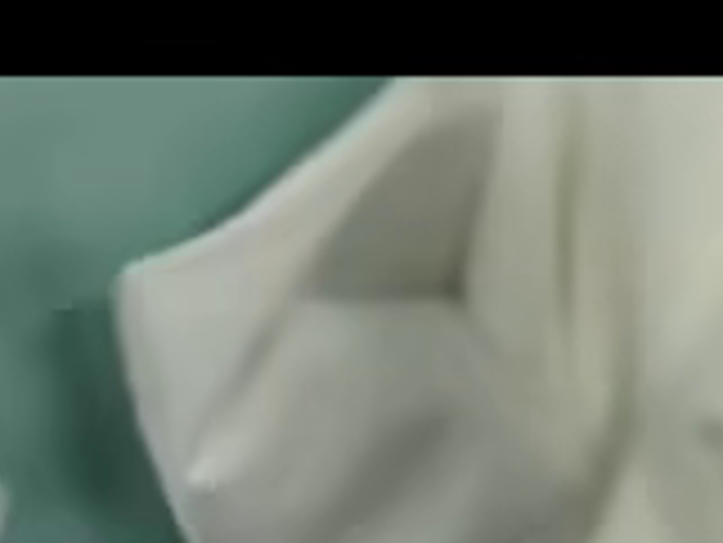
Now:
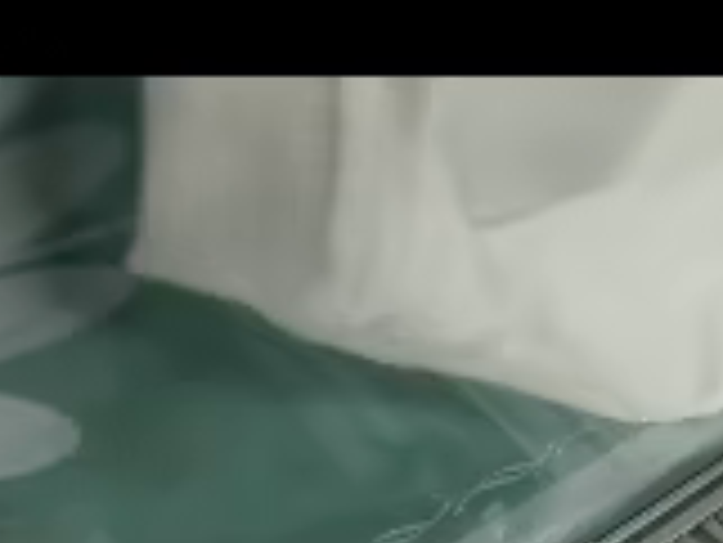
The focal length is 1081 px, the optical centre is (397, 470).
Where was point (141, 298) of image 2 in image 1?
moved
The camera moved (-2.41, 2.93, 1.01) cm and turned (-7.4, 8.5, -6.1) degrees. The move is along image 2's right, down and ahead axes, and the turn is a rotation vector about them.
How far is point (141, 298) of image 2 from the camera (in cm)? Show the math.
Match in image 1: it moved, so can't triangulate
Estimated depth ≈ 15.5 cm
